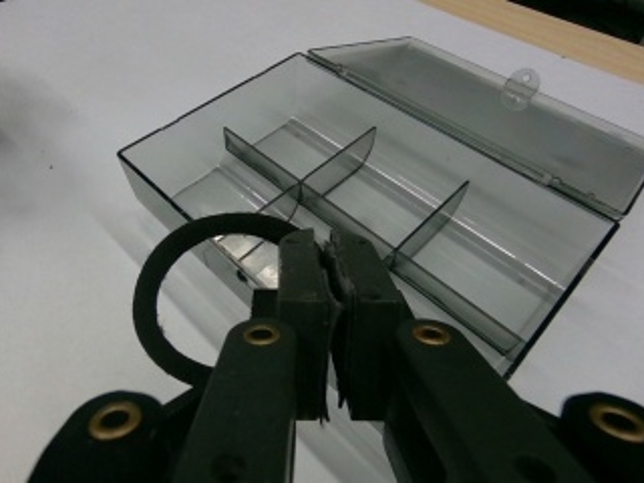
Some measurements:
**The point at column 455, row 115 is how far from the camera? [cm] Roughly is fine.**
29

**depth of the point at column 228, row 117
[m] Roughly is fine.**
0.24

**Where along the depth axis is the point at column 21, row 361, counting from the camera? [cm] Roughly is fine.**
18

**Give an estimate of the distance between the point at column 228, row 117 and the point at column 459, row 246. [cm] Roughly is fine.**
14

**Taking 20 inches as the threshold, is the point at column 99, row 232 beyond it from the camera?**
No

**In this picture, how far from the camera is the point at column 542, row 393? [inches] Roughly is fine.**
7

